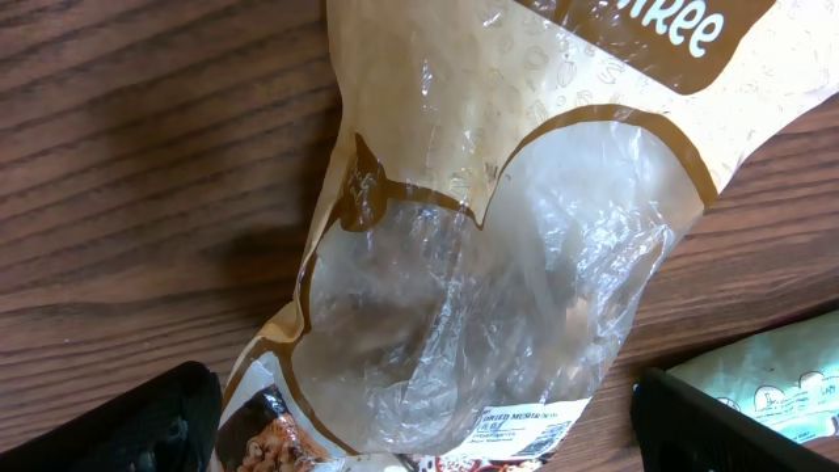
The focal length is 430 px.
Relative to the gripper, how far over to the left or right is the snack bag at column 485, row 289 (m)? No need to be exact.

Right by 0.02 meters

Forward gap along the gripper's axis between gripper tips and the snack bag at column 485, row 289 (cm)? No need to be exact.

~2 centimeters

